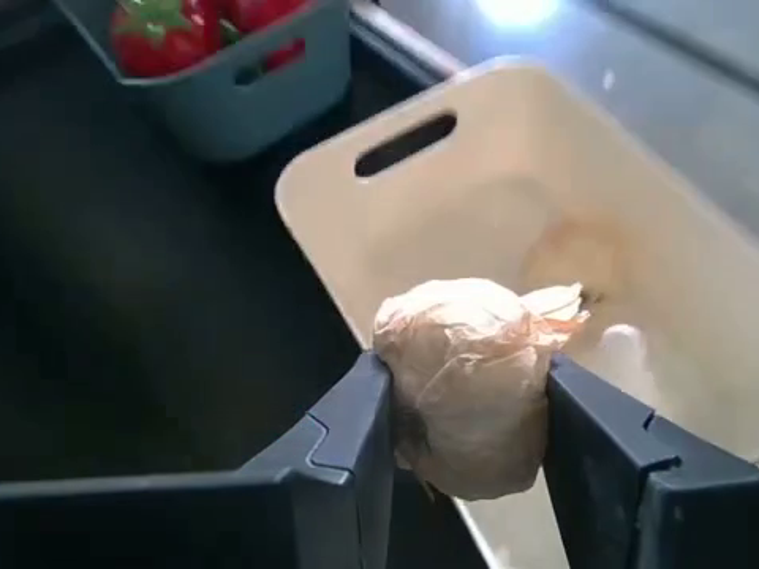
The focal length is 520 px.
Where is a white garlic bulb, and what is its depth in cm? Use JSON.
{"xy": [465, 356], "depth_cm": 8.8}
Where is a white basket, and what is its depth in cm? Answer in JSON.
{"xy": [704, 285], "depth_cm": 20.8}
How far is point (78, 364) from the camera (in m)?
0.267
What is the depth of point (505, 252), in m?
0.279
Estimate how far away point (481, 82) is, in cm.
23.9
